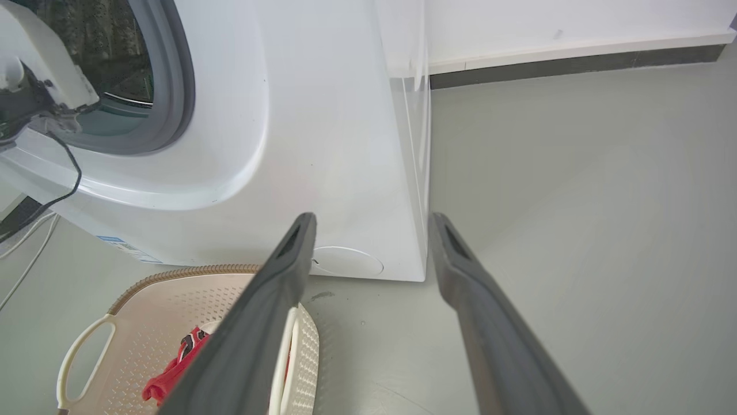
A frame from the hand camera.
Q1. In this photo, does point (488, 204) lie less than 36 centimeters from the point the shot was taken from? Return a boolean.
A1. false

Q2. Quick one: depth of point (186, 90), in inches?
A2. 9.3 inches

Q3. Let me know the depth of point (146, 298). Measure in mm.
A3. 427 millimeters

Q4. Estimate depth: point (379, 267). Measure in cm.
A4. 42.3 centimeters

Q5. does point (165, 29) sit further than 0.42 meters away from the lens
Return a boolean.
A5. false

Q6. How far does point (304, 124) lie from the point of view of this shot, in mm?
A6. 222 millimeters

